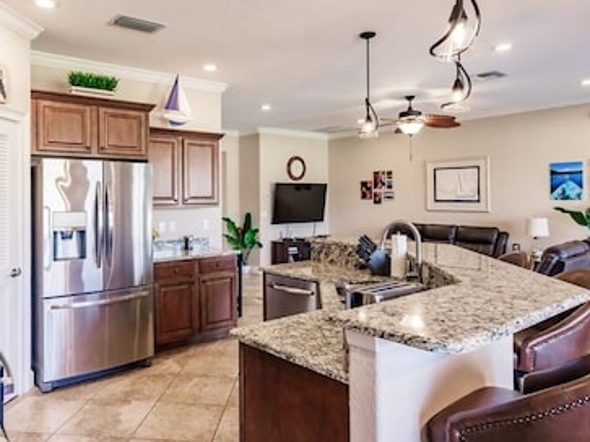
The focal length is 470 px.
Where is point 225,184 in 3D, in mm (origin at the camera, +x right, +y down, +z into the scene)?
(-1335, -696, 8654)

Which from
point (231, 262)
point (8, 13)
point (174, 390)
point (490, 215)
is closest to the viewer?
point (8, 13)

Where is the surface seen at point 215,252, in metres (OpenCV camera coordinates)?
(-0.84, 0.32, 4.81)

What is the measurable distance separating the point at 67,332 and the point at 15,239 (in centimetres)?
81

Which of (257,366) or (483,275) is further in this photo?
(483,275)

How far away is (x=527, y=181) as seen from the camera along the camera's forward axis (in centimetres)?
703

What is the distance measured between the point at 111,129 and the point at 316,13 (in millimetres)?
1889

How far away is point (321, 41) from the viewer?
3775 millimetres

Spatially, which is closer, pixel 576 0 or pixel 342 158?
pixel 576 0

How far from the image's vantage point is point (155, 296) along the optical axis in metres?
4.17

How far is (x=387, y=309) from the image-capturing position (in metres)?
1.48

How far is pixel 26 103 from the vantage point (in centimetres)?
327

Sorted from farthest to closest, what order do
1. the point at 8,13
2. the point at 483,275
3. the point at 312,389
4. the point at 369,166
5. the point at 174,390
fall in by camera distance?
the point at 369,166
the point at 174,390
the point at 8,13
the point at 483,275
the point at 312,389

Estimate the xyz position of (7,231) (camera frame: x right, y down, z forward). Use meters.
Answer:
(-2.02, 0.07, 3.11)

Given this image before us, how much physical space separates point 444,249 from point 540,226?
3929 millimetres

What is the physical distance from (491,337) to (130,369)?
3368 millimetres

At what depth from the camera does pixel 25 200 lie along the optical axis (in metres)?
3.25

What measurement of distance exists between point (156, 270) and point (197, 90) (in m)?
1.99

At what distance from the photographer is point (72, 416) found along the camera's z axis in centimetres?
304

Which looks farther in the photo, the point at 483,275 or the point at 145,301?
the point at 145,301

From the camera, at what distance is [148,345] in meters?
3.96

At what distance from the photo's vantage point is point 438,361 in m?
1.56

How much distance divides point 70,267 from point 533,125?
6.40 m
